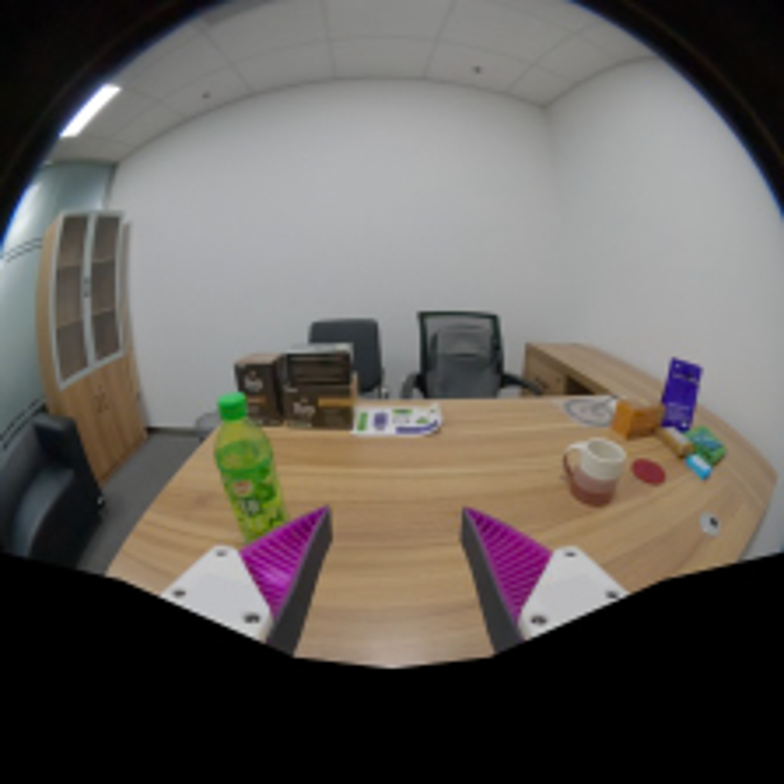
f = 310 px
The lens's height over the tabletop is 12 in.
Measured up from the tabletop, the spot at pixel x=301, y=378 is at 4 in.
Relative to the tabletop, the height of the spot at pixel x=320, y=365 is 5 in.
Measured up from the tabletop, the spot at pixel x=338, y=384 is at 4 in.
